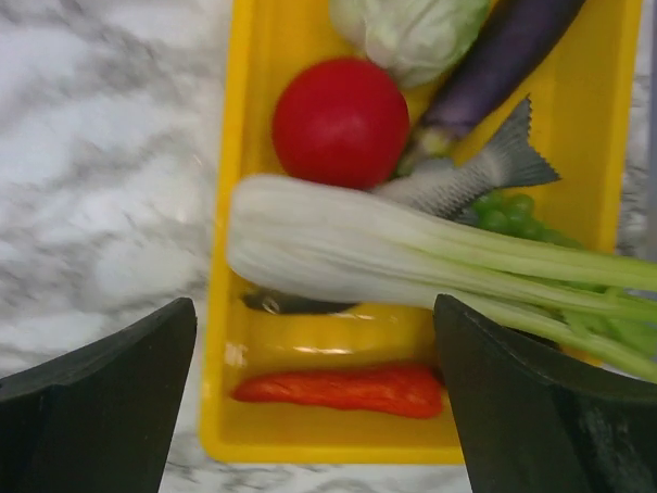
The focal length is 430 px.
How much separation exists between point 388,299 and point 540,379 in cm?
15.5

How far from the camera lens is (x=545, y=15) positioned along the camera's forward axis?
266 millimetres

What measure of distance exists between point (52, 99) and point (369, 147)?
20.9 centimetres

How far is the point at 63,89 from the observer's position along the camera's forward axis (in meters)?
0.275

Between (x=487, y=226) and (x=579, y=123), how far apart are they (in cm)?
10.4

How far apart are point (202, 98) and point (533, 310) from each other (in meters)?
0.250

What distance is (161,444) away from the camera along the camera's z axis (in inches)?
4.59

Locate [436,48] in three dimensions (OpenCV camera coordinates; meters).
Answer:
(0.060, -0.110, 0.236)

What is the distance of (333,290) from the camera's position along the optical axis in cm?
22.0

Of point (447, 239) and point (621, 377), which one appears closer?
point (621, 377)

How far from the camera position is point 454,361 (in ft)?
0.411

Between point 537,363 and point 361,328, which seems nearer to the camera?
point 537,363

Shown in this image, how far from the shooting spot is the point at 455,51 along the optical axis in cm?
24.6

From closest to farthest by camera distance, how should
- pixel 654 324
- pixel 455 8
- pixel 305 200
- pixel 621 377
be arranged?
1. pixel 621 377
2. pixel 305 200
3. pixel 455 8
4. pixel 654 324

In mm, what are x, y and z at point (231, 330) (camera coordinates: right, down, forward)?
(-59, 51, 260)

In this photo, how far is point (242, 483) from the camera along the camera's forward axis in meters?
0.304

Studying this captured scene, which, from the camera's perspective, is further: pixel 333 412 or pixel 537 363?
pixel 333 412

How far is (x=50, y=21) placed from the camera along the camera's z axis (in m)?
0.272

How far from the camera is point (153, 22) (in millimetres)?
281

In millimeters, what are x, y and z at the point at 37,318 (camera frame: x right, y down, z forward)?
(-192, 48, 279)

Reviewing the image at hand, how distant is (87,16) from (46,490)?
29.9 cm

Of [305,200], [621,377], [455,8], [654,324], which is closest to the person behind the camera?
[621,377]

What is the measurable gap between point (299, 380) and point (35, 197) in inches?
8.27
